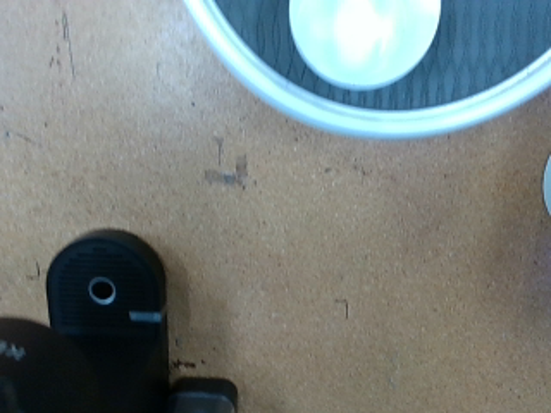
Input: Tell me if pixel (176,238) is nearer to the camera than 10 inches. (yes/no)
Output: No.
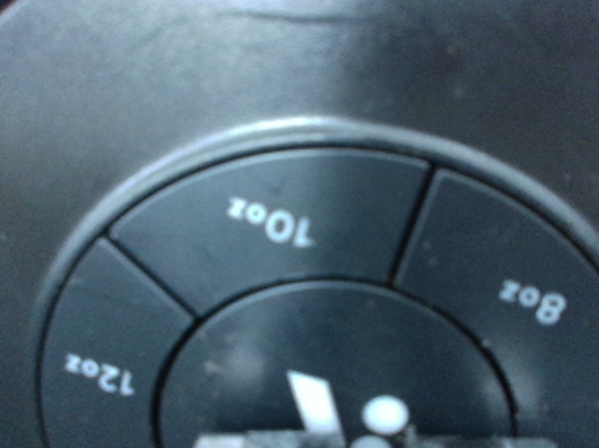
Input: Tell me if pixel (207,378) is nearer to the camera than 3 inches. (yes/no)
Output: Yes.
